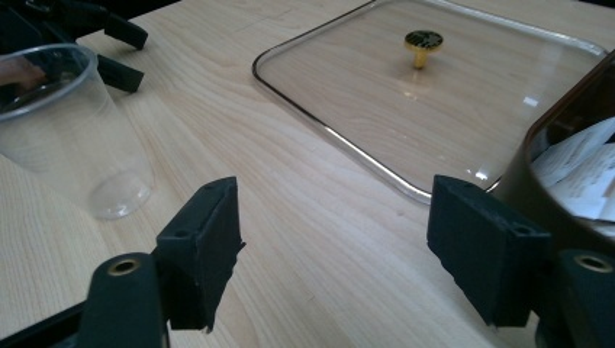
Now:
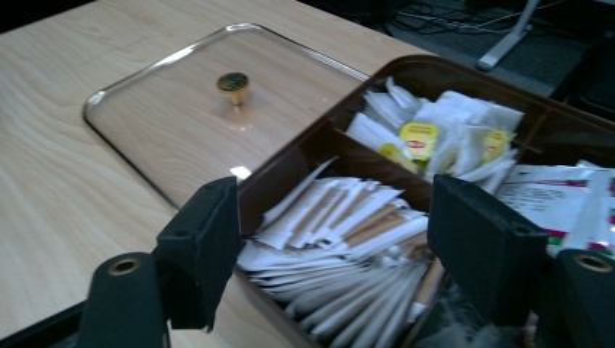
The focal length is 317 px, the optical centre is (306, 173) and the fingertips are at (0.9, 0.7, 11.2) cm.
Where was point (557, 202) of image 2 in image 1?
out of view
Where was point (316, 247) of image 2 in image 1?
out of view
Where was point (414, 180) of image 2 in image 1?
out of view
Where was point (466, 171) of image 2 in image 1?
out of view
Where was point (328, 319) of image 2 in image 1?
out of view
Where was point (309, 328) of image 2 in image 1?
out of view
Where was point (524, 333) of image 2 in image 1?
out of view
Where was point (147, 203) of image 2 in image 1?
[342, 164]
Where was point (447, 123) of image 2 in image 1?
out of view
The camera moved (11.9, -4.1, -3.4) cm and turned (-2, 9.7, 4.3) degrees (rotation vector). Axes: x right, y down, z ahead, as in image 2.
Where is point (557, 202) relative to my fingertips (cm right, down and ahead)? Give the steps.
In image 1: out of view, so can't triangulate
Depth: about 21.3 cm
Right of the camera: about 17.1 cm
Down from the camera: about 1.9 cm
From the fingertips = (right, down, depth) - fingertips = (17.1, 1.9, 21.3) - (0.9, 0.7, 11.2) = (16.2, 1.2, 10.1) cm
Would the fingertips close on that exact spot? no
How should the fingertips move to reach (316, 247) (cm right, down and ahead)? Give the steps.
In image 1: out of view, so can't triangulate
Depth: about 20.2 cm
Right of the camera = (x - centre x) * depth / focal length = (316 - 306) * 20.2 / 317 = 0.6 cm
Down from the camera = (y - centre y) * depth / focal length = (247 - 173) * 20.2 / 317 = 4.7 cm
From the fingertips = (right, down, depth) - fingertips = (0.6, 4.7, 20.2) - (0.9, 0.7, 11.2) = (-0.3, 4.0, 9.0) cm
Would the fingertips close on that exact spot? no
